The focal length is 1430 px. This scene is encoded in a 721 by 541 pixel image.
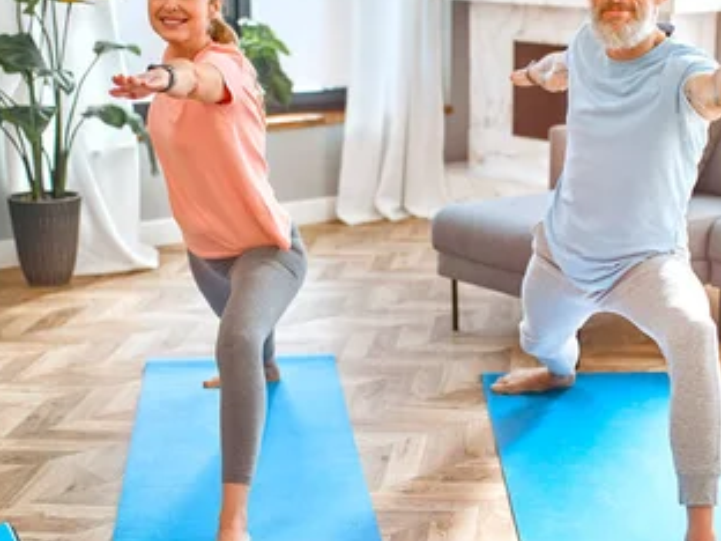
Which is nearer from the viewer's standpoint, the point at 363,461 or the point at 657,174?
the point at 657,174

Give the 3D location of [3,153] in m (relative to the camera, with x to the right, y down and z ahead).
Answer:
(-1.37, -0.45, 5.67)

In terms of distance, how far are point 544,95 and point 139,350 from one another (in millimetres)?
2661

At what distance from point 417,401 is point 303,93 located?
2875 millimetres

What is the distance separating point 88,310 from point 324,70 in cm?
210

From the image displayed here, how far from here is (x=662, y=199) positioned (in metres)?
3.05

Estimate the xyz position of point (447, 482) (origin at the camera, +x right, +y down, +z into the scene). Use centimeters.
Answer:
(21, 51, 347)

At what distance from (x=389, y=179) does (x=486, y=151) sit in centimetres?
57

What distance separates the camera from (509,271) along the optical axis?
452 centimetres

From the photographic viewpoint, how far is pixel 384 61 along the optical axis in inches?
257

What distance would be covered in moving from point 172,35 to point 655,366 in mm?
1895

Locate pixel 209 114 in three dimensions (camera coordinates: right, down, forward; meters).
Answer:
(-0.33, -0.35, 3.22)

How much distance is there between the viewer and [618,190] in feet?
10.1

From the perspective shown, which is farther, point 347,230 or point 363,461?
point 347,230

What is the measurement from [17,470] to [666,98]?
183 cm

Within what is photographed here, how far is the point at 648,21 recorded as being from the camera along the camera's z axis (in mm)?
3004

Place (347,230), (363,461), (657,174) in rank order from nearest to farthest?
(657,174) → (363,461) → (347,230)

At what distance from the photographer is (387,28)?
6.50 metres

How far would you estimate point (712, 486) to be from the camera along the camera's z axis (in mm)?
2836

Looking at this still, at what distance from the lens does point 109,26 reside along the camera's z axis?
557 centimetres

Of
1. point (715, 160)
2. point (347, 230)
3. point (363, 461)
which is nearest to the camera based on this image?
point (363, 461)

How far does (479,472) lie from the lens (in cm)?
352
